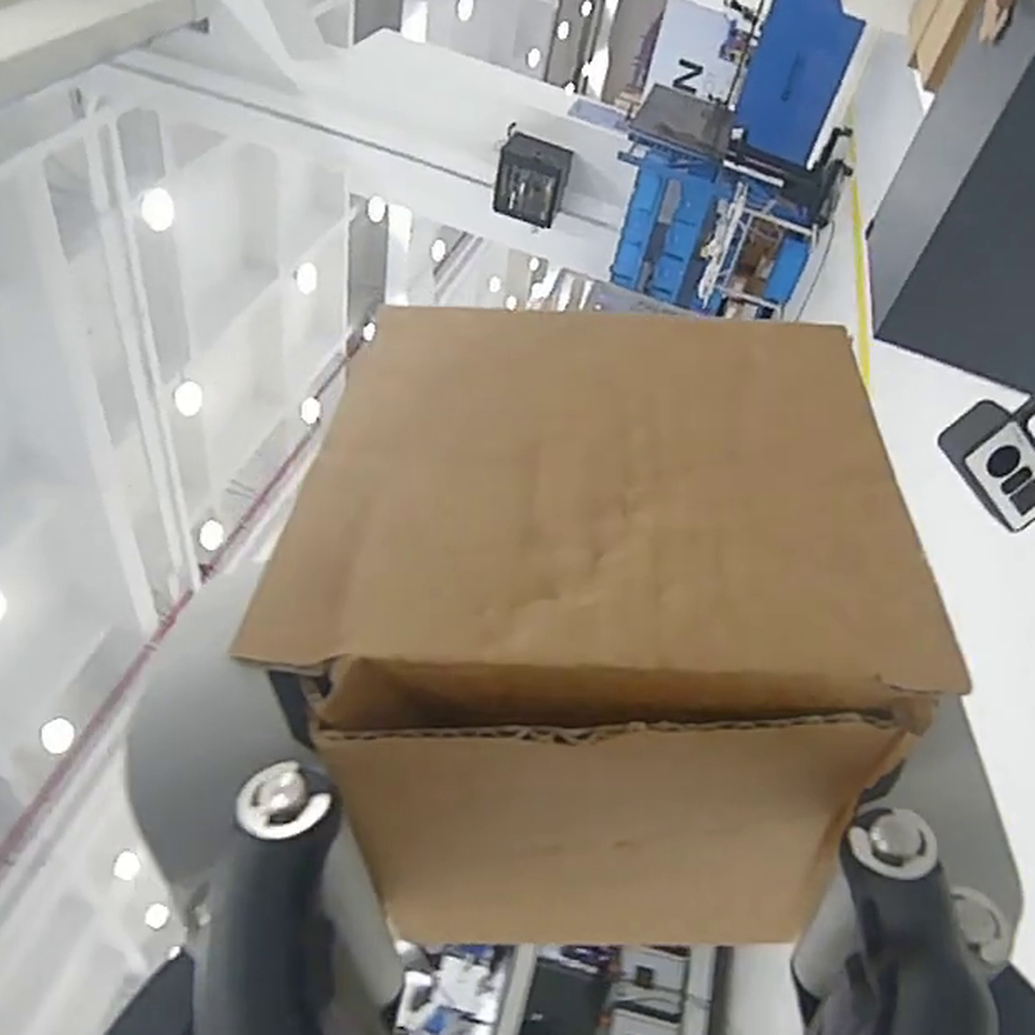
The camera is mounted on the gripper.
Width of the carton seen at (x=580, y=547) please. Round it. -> 9 cm
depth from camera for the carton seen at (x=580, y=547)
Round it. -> 10 cm
